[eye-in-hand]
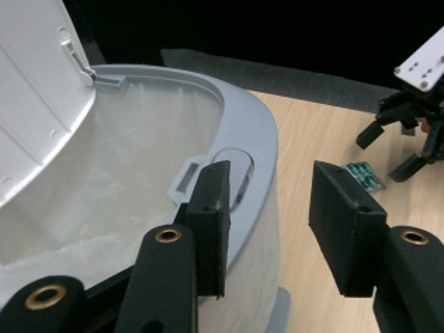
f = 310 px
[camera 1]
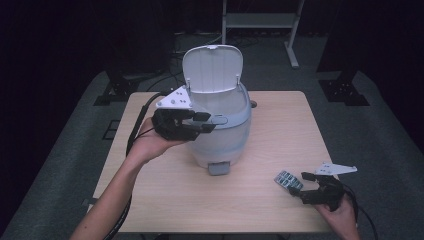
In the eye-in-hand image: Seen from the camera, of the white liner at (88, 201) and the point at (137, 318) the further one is the white liner at (88, 201).
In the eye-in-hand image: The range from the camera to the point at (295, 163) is 477 millimeters.
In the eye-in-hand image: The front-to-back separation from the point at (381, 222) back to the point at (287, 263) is 304 millimeters.
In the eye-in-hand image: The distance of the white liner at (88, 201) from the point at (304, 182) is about 300 millimeters.
